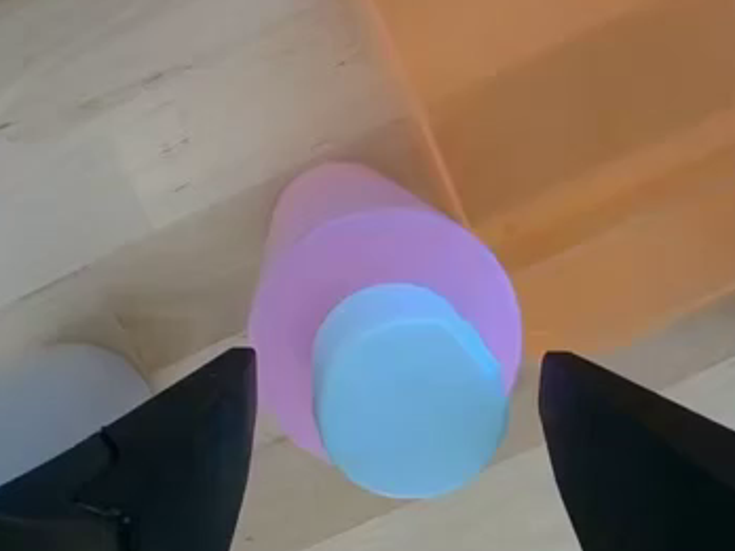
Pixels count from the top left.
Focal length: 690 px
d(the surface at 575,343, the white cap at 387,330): 19.5 centimetres.
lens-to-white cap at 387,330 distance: 9.5 centimetres.
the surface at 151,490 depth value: 6.3 centimetres.
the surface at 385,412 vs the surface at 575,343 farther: The surface at 575,343.
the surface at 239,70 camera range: 23.8 centimetres.
